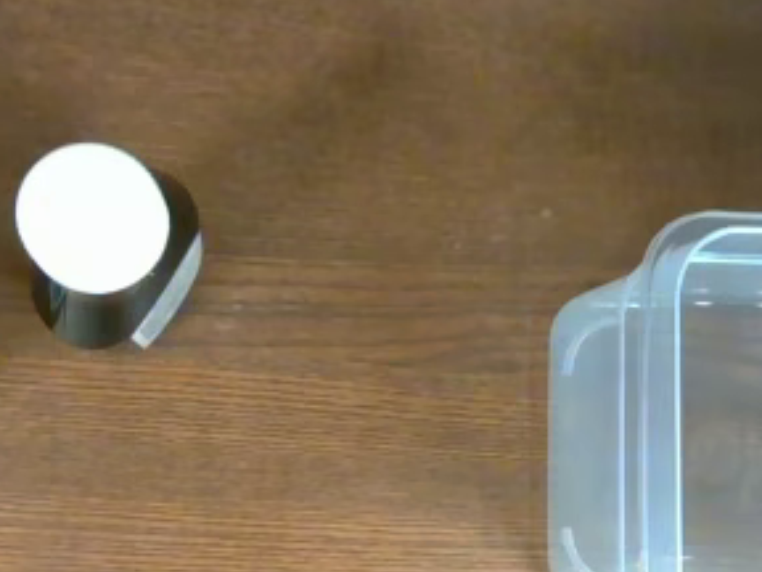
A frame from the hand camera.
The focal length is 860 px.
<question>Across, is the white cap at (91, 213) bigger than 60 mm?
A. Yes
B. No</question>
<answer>B</answer>
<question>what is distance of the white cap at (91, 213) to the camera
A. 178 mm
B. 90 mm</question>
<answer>A</answer>
